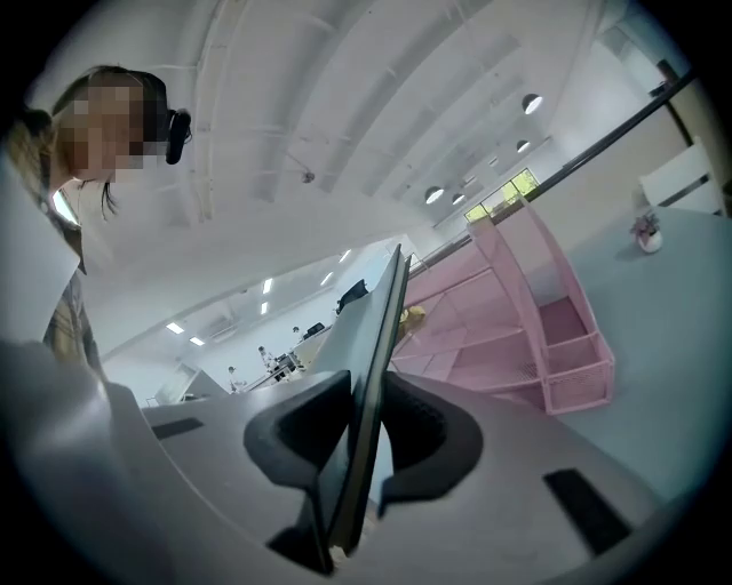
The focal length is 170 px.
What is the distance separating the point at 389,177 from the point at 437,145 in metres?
1.406

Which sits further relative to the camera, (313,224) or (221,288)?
(313,224)

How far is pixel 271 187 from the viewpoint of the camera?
98.91 inches

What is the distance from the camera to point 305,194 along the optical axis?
315.2cm

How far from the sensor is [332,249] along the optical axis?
3350mm

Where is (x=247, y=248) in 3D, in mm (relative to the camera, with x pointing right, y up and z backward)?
(-1913, 637, -2416)

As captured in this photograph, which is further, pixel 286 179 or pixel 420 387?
pixel 286 179

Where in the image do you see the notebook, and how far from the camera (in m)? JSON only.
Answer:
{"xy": [372, 389], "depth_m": 0.098}

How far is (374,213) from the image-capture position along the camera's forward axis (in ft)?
13.893

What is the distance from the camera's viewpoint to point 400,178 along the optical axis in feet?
12.746

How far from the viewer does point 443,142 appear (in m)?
3.121

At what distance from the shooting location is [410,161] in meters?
3.471

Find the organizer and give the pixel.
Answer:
(515,320)

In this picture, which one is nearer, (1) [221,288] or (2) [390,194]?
(1) [221,288]

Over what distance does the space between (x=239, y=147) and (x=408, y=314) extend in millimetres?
2893

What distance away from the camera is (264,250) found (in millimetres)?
2591

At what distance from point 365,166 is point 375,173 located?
0.367 m

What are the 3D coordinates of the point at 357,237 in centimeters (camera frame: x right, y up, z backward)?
(-21.4, 116.0, -381.6)

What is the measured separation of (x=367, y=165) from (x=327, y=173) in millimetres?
915
